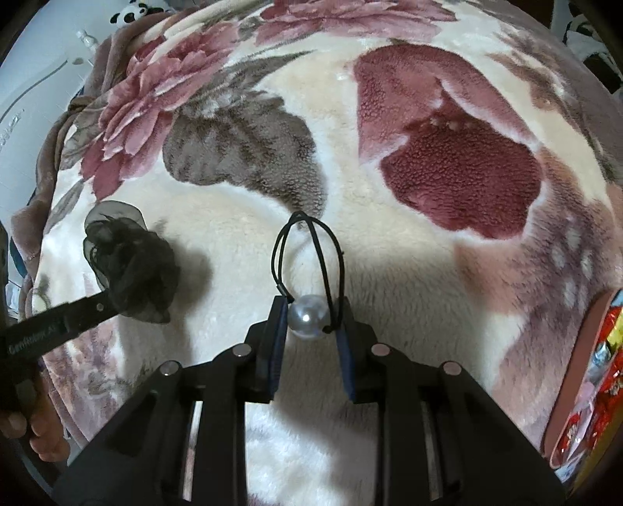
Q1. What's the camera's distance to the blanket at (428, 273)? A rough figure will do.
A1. 5 inches

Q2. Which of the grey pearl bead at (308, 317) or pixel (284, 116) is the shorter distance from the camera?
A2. the grey pearl bead at (308, 317)

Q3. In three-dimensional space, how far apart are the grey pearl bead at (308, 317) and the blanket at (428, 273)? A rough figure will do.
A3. 3 inches

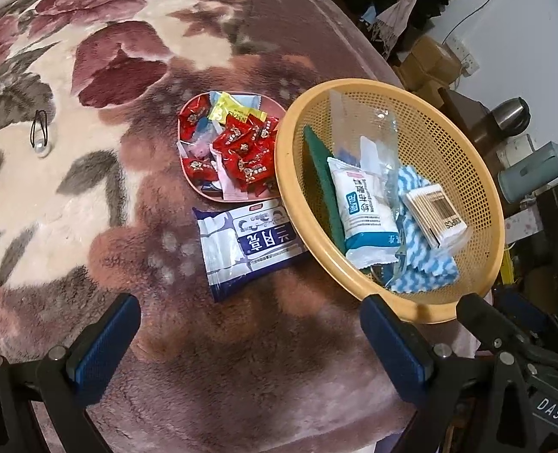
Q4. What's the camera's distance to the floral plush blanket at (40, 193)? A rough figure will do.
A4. 8 inches

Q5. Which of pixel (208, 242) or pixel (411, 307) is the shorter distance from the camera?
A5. pixel (411, 307)

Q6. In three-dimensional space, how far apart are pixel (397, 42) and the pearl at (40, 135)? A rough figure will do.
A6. 63 inches

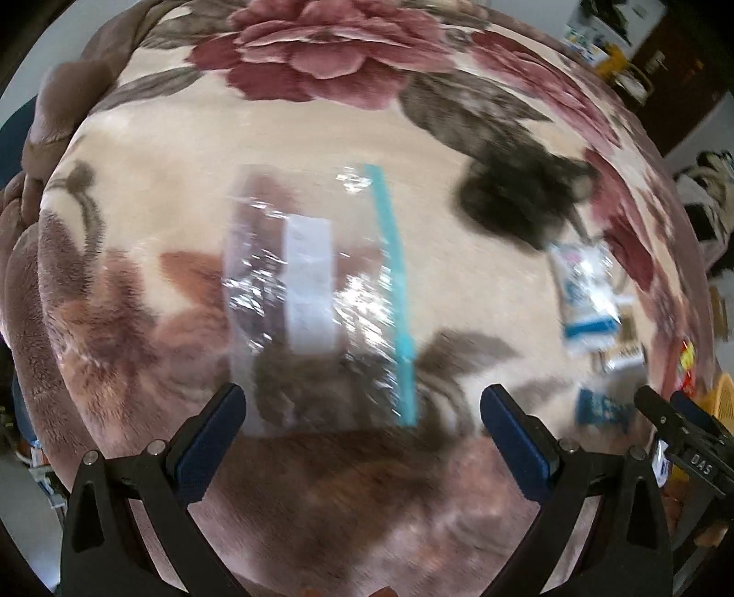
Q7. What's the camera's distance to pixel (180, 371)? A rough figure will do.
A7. 6 inches

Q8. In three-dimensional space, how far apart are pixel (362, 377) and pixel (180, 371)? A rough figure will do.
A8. 5 inches

